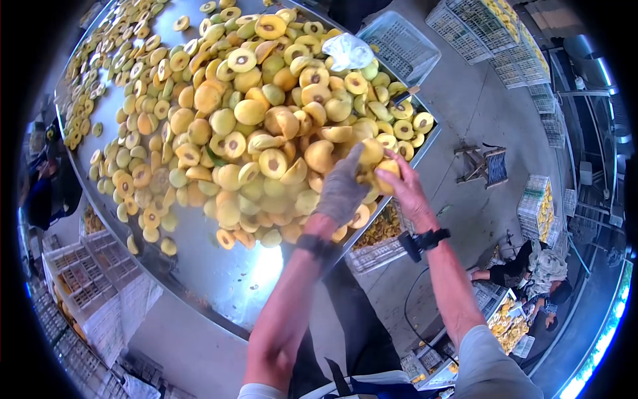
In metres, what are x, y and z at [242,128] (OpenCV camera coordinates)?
(-0.223, -0.198, 0.471)

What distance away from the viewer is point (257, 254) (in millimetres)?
615

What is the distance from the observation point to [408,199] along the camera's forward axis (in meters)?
0.365

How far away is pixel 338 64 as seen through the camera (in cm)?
40.0

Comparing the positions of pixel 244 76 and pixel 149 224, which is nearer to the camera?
pixel 244 76

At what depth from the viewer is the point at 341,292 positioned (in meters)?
0.620

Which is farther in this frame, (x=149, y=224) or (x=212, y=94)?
(x=149, y=224)

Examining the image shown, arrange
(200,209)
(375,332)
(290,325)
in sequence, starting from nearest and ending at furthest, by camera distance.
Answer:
(290,325)
(375,332)
(200,209)

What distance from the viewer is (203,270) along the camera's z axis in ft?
1.916

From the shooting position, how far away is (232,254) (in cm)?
59.9

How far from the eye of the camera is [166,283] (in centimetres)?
56.2

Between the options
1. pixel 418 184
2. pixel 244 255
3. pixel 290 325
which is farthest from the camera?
pixel 244 255

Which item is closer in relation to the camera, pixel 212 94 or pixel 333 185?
pixel 333 185

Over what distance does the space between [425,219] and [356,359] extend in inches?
17.55

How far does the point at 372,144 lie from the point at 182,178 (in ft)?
1.702

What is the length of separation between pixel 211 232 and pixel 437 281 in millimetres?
634

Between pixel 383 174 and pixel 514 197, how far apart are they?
1.904 meters

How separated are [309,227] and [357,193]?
104 millimetres

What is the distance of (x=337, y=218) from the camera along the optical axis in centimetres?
31.8

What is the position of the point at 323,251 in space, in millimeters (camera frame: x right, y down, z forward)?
(-7, 74, 318)

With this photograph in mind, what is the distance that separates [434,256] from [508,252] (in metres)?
1.883

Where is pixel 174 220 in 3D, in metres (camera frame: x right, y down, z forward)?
(-0.508, 0.050, 0.533)

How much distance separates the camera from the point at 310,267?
297 mm
